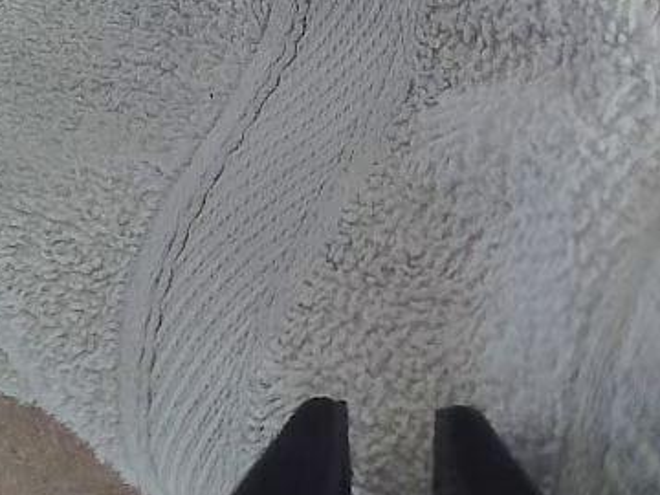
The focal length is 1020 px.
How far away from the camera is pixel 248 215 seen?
0.509ft

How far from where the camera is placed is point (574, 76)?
0.414ft

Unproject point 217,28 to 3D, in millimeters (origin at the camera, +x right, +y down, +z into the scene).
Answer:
(-19, -36, 165)

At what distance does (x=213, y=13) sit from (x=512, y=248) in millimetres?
69

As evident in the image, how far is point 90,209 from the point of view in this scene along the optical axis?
0.563 ft

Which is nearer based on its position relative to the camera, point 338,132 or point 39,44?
point 338,132

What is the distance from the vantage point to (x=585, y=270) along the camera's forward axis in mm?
120

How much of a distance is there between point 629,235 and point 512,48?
32mm

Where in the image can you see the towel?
(527, 154)

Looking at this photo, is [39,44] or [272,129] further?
[39,44]

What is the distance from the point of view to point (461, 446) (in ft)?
0.265

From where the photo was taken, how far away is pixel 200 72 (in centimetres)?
16.6

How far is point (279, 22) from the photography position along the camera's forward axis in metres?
0.158

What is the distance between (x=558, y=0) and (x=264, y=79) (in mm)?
51

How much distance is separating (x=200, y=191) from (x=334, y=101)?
27 millimetres

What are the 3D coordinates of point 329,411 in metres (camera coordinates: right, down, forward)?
(0.000, 0.015, 0.091)

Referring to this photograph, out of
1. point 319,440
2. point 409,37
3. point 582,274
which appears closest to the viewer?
point 319,440

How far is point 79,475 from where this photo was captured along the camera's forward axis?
206mm
